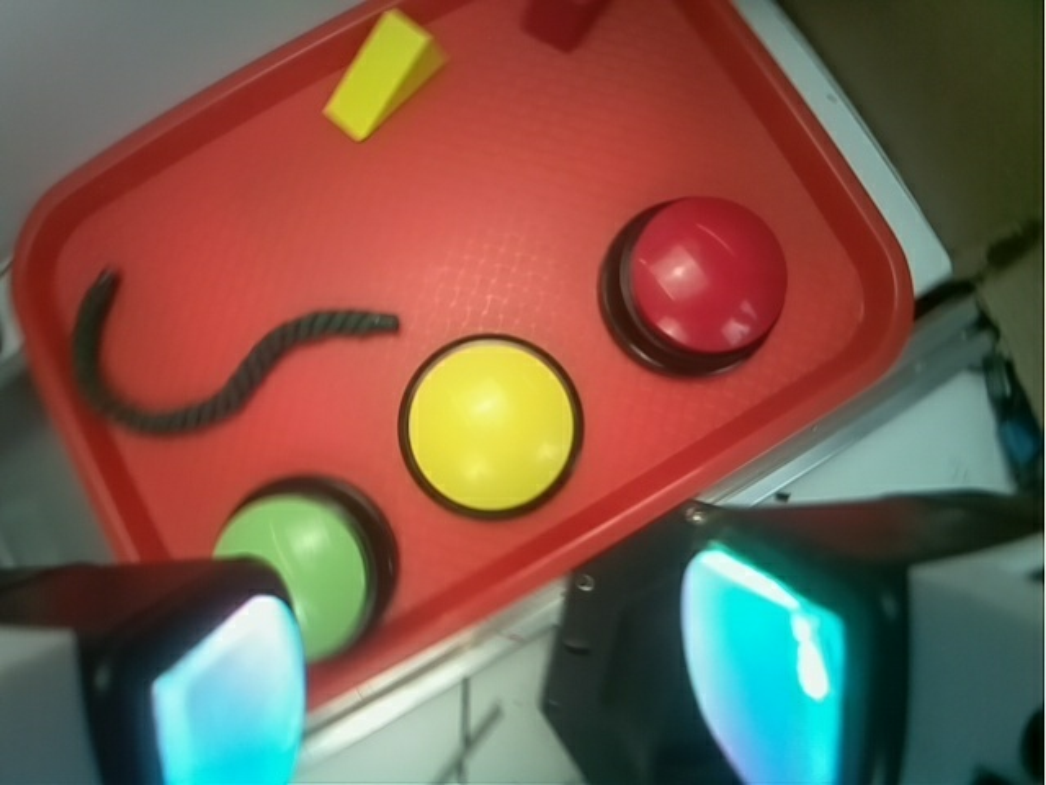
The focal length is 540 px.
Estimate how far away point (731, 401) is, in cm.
26.4
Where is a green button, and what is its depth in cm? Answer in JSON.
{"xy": [303, 535], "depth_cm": 22.5}
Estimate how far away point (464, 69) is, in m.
0.279
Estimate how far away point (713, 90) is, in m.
0.277
